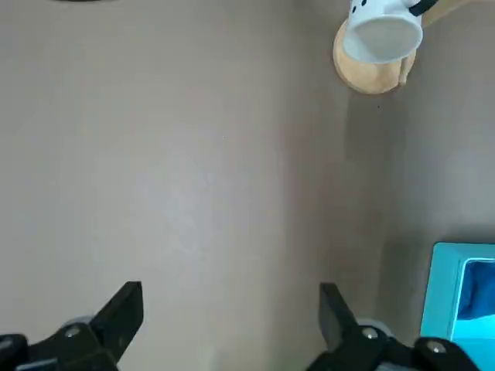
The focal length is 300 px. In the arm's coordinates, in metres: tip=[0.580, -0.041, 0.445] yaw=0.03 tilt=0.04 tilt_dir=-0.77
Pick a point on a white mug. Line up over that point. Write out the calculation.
White mug: at (384, 32)
Where the gripper would land: (242, 181)
Gap right in the picture ≈ 0.178 m
Gap up in the picture ≈ 0.207 m
Picture right, in the arm's axes = (cos(yaw), sin(yaw)) = (cos(0.03), sin(0.03)) = (1.000, 0.030)
Picture up, in the arm's axes = (-sin(yaw), cos(yaw)) = (-0.030, 1.000)
Move = gap right × picture right + gap up × picture up = 0.178 × (1.000, 0.030) + 0.207 × (-0.030, 1.000) = (0.172, 0.212) m
Target = tip + move = (0.580, -0.041) + (0.172, 0.212) = (0.752, 0.171) m
Length of the move = √(0.172² + 0.212²) = 0.273 m
Lined up already (within 0.02 m)? 0.273 ≥ 0.02, so no
